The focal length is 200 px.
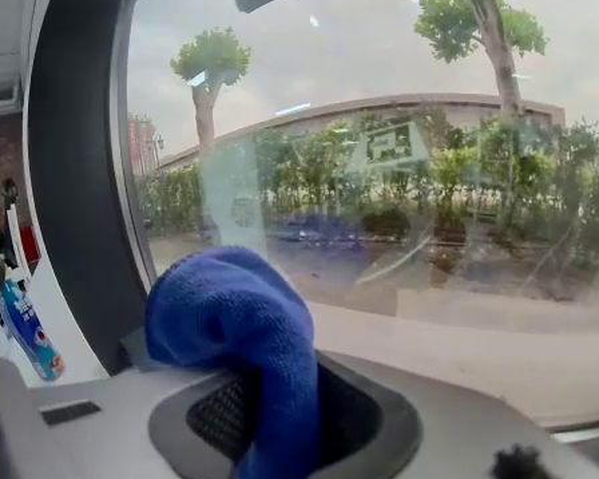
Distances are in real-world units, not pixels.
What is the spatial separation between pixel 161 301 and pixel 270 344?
59 mm

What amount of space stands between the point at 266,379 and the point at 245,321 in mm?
25

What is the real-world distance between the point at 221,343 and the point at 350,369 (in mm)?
56

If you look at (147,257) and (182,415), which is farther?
(147,257)

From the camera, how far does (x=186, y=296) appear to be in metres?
0.084

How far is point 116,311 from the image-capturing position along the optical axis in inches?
9.73

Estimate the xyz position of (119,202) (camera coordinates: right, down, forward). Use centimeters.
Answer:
(-26.0, -5.7, 23.1)

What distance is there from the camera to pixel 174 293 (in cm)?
8.5

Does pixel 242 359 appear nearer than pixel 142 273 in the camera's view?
Yes

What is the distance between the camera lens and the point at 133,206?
0.248 m

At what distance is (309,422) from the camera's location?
6.5cm

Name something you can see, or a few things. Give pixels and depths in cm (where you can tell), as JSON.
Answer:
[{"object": "blue cloth", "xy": [241, 321], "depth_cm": 7.7}, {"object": "window glass", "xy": [464, 173]}]

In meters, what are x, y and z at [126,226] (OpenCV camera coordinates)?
(-0.256, -0.022, 0.242)

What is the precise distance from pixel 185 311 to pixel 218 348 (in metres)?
0.023

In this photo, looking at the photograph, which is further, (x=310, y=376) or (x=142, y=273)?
(x=142, y=273)

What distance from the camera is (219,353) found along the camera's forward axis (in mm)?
79

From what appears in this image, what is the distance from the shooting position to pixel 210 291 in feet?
0.278

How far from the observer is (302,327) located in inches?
3.06
